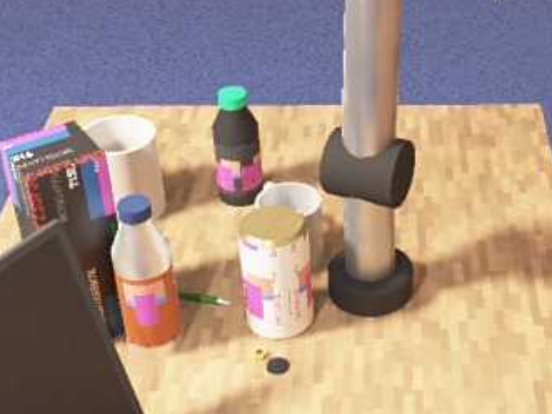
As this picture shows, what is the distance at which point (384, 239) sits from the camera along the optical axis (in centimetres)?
107.1

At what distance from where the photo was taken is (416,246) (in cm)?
119.5

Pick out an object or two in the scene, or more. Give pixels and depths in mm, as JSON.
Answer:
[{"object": "bottle", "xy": [237, 149], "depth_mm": 1234}, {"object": "can", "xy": [276, 271], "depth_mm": 1034}]

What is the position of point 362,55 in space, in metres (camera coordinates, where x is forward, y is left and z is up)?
(0.968, -0.078, 0.135)

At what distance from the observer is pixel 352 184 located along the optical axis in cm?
102.4

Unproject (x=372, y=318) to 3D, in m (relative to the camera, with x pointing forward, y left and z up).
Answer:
(1.104, -0.099, -0.113)

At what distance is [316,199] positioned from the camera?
116.1cm

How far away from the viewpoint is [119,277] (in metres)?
1.03

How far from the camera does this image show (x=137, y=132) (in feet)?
4.18

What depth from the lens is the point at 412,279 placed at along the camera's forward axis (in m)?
1.12

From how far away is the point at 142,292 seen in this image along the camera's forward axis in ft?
3.38

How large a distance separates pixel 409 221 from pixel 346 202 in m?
0.20
